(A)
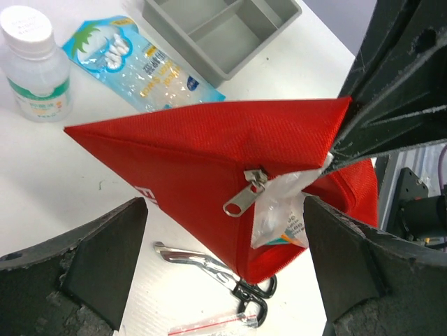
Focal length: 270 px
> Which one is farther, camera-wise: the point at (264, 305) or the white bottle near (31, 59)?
The point at (264, 305)
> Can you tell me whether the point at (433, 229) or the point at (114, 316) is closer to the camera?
The point at (114, 316)
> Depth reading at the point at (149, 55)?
304 millimetres
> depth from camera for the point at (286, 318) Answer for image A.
309 millimetres
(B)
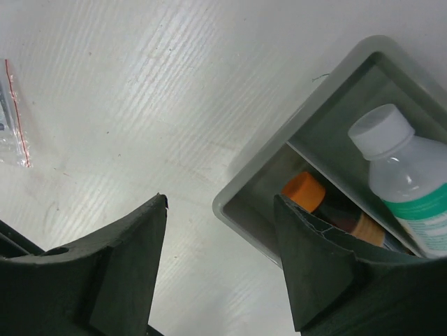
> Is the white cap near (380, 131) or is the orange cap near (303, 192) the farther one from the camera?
The orange cap
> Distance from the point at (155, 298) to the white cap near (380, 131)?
262 millimetres
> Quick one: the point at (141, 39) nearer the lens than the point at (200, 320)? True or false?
True
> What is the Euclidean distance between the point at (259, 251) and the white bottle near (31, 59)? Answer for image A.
204 millimetres
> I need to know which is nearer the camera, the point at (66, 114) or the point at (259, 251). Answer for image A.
The point at (259, 251)
